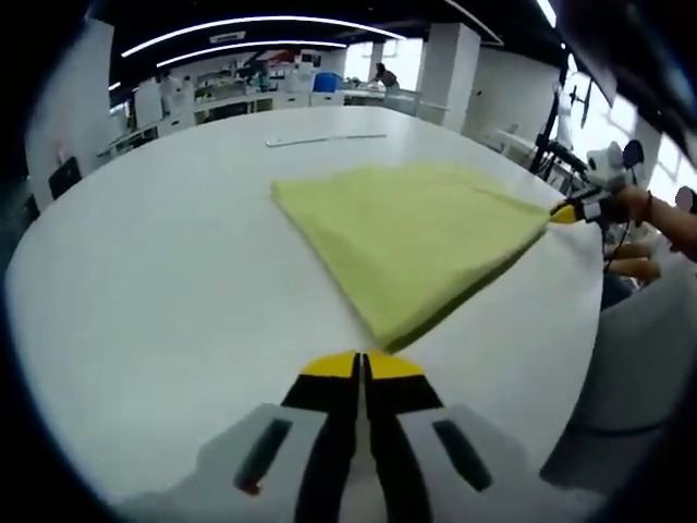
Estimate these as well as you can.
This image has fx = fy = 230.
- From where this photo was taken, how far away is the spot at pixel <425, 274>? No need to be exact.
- 18 centimeters.
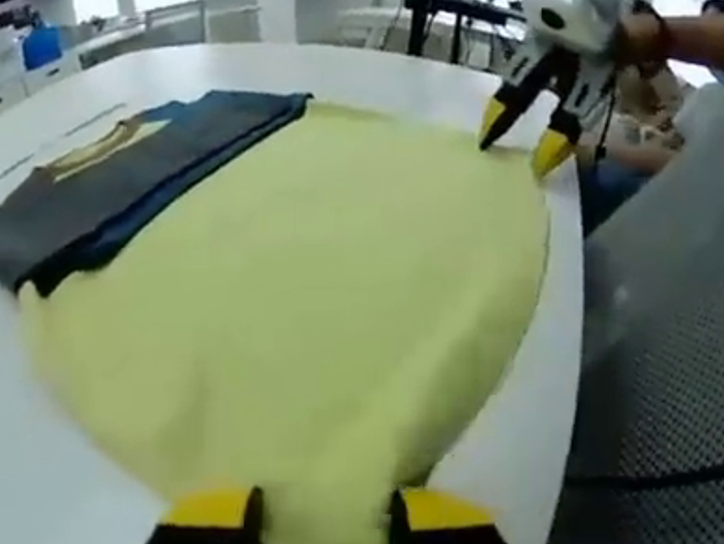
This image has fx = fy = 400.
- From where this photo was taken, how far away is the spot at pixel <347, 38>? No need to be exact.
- 275 centimeters.
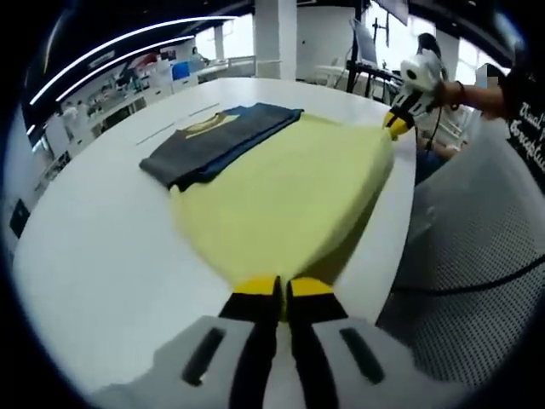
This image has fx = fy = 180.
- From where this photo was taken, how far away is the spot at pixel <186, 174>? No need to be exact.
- 23 centimeters.
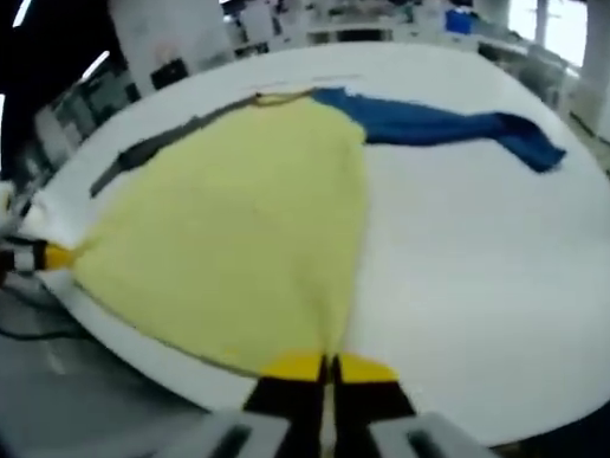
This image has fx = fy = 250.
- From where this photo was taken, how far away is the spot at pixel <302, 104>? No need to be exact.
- 36 centimeters.
